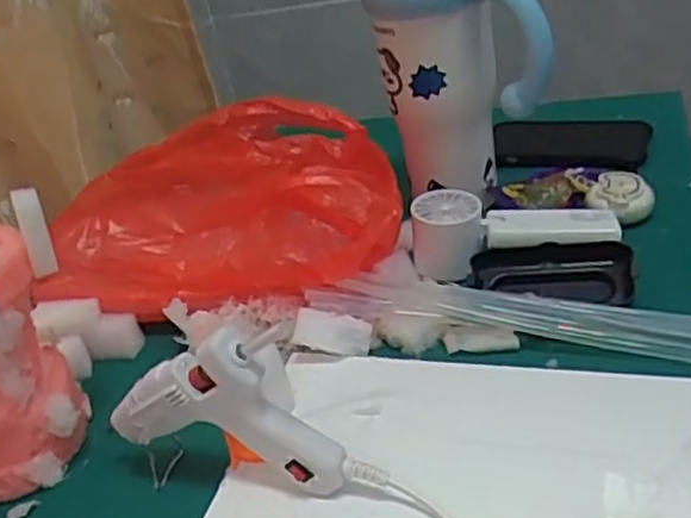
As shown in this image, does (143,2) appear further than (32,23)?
Yes

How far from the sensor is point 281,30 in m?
1.204

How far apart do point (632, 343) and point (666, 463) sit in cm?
9.6

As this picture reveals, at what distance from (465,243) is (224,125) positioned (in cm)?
21.2

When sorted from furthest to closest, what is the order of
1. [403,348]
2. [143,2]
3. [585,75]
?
[585,75] → [143,2] → [403,348]

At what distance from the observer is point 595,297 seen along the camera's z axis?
1.764ft

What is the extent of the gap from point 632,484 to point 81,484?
329mm

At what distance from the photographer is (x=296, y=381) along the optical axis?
508 millimetres

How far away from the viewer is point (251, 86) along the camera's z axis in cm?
132.1

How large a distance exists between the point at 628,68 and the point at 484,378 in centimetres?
81.7

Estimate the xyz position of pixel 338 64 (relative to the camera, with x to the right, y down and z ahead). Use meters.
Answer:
(-0.011, -0.321, 1.245)

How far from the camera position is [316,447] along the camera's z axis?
41.0 centimetres

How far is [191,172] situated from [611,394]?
36.4 cm

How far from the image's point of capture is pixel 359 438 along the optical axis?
1.481ft

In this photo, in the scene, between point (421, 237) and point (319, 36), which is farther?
point (319, 36)

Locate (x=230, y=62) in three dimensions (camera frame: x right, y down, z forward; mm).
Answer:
(-198, -338, 1291)

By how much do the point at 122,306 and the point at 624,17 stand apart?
32.94 inches

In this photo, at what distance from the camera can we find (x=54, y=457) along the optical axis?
481 millimetres

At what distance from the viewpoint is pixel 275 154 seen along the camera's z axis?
0.586 m

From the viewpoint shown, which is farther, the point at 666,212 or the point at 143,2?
the point at 143,2

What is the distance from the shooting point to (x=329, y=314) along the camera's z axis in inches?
20.64

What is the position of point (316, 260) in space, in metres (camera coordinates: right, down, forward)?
(-0.021, 0.001, 0.525)

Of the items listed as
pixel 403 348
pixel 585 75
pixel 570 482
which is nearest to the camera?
pixel 570 482
